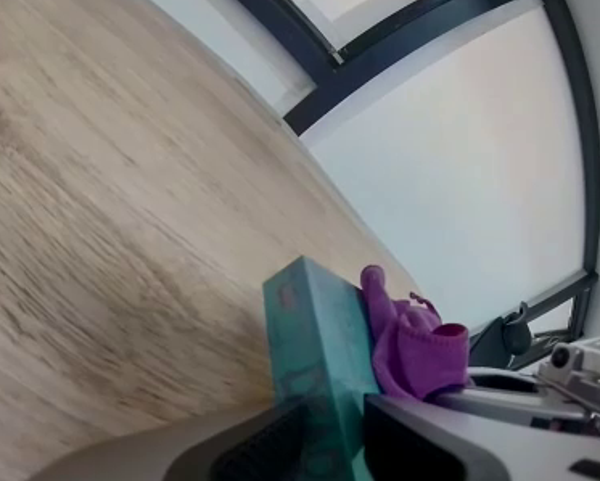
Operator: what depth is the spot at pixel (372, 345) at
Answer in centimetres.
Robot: 12.9 centimetres
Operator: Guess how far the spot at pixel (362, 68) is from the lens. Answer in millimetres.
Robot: 609 millimetres
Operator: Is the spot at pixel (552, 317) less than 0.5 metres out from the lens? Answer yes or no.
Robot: No
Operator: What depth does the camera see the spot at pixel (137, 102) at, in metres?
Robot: 0.156 metres
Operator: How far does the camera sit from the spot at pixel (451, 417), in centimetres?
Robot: 5.8 centimetres
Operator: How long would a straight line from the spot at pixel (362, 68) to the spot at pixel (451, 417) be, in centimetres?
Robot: 78.4 centimetres
